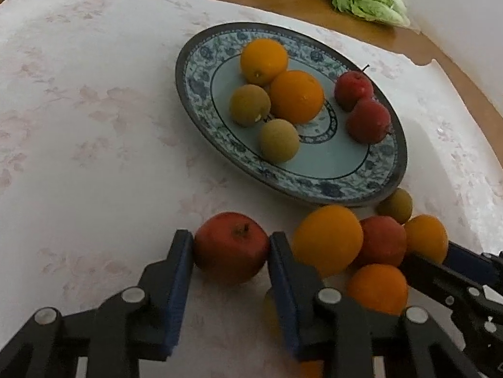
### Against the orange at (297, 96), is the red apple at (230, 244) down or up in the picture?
down

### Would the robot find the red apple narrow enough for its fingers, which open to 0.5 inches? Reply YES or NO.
NO

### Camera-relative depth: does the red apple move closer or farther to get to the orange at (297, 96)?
farther

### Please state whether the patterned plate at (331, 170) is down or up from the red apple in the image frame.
up

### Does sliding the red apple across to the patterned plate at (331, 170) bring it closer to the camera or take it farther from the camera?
farther

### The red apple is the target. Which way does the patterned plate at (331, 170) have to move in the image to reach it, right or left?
left

